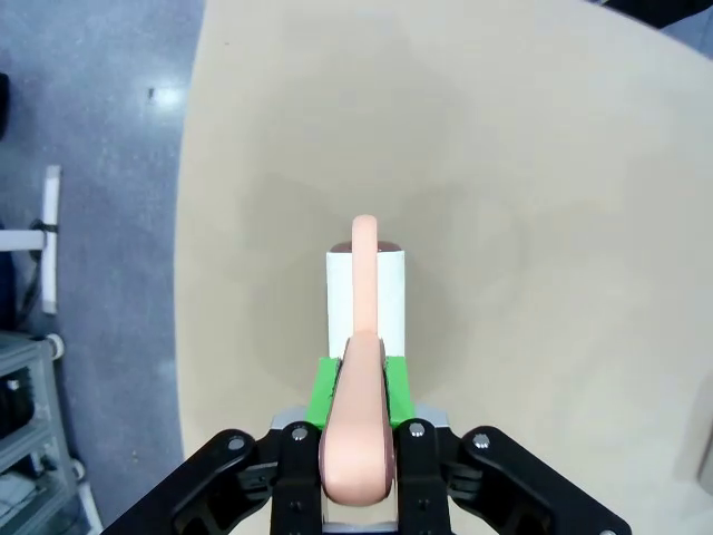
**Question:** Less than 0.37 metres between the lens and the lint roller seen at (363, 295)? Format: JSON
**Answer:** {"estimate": true}

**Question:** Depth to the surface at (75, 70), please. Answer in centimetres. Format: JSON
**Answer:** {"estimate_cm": 100.3}

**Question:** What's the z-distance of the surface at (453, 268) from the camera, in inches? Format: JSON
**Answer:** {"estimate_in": 10.5}

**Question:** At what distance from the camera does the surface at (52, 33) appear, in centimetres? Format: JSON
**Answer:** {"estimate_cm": 98.3}

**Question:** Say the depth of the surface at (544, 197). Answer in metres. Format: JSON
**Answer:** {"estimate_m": 0.266}

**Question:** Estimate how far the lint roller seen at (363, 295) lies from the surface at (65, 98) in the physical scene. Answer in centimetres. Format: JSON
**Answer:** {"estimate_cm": 140.7}

